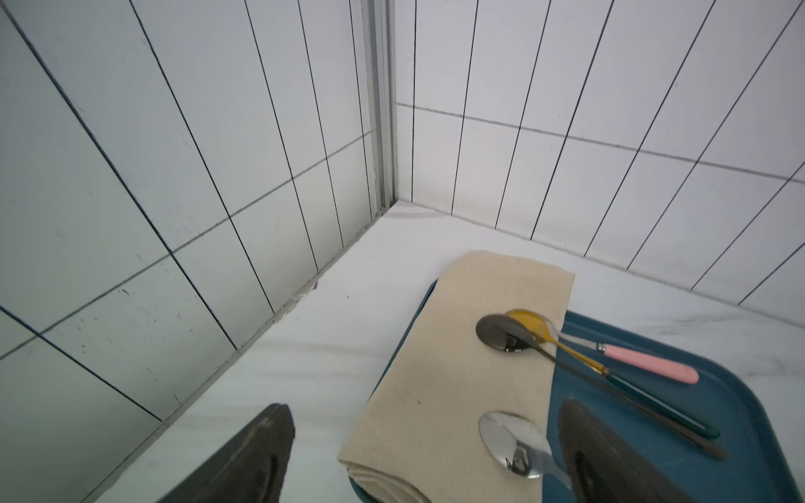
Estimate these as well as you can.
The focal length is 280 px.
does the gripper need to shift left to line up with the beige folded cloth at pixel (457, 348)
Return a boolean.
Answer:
false
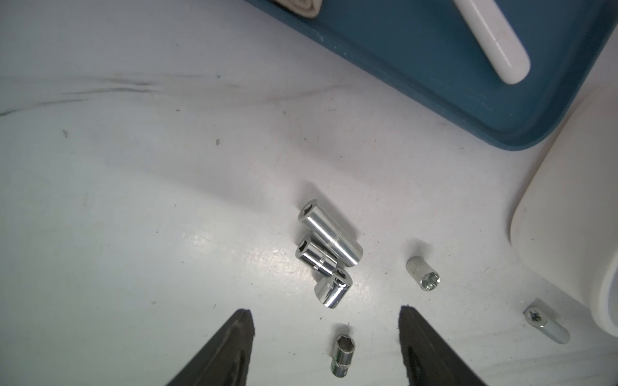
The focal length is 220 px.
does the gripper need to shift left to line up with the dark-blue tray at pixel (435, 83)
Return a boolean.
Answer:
false
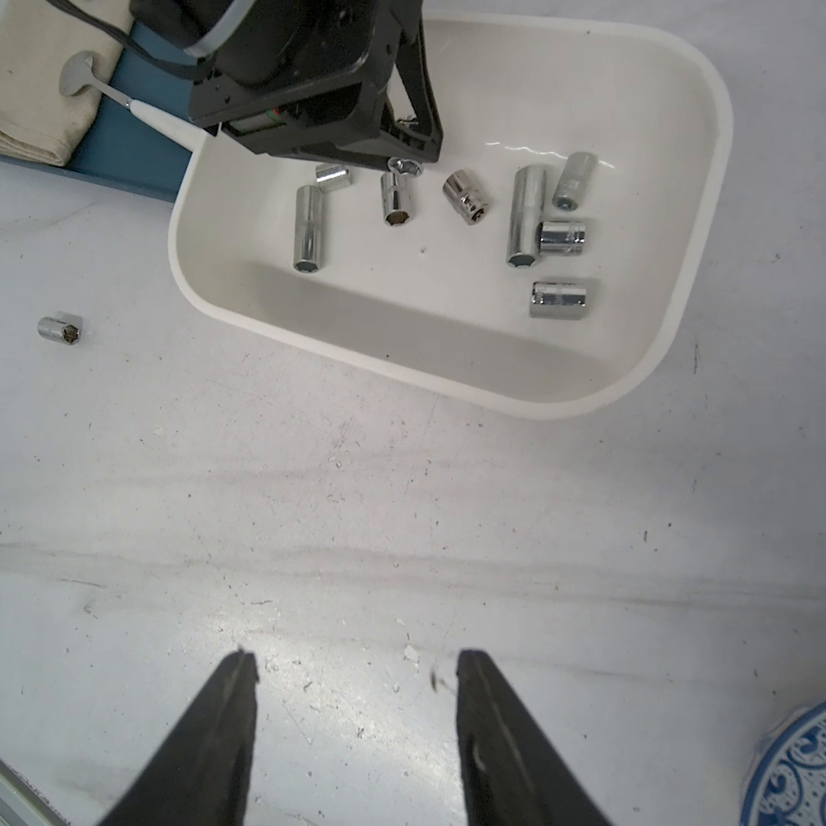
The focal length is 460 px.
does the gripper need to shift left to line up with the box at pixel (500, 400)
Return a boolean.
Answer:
false
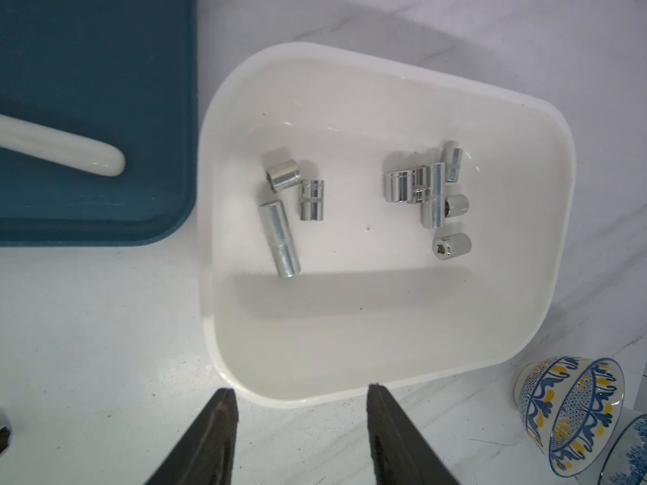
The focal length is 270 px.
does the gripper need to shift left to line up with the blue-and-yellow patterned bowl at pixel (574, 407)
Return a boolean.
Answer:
false
